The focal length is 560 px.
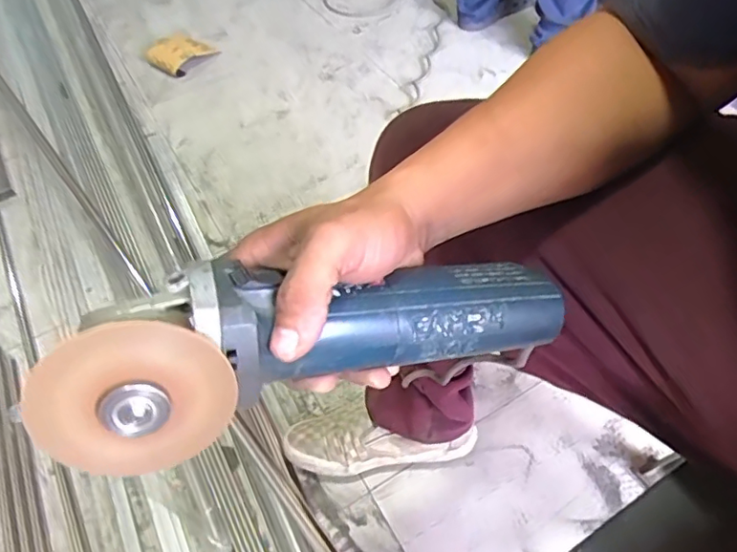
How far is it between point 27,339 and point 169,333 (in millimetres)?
1041

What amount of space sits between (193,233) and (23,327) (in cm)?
37.3

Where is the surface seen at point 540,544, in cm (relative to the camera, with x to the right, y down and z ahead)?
(25.0, 39.0, 80.5)

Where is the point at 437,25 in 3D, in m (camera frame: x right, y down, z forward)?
(0.193, -0.700, 1.560)

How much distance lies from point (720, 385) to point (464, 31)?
4.606 feet

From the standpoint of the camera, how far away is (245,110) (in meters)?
1.481

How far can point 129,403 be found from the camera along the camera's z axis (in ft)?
0.835

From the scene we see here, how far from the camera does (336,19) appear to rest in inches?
65.87

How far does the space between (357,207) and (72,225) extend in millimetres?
1112

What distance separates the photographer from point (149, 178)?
1361 mm

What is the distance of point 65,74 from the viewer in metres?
1.567

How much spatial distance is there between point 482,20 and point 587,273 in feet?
4.356

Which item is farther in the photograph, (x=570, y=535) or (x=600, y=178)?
(x=570, y=535)

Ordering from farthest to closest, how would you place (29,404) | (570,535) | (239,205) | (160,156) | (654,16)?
(160,156) → (239,205) → (570,535) → (654,16) → (29,404)

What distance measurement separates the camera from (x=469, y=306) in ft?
1.095

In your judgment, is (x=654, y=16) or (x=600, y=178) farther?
(x=600, y=178)

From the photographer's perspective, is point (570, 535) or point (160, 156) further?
point (160, 156)

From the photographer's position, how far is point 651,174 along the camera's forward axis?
405mm

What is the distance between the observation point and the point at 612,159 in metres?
0.385

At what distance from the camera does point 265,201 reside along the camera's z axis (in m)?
1.308

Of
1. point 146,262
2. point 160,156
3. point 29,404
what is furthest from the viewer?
point 160,156

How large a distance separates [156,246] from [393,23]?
0.975 m

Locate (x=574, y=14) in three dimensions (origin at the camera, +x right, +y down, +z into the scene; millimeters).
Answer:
(494, -625, 1324)
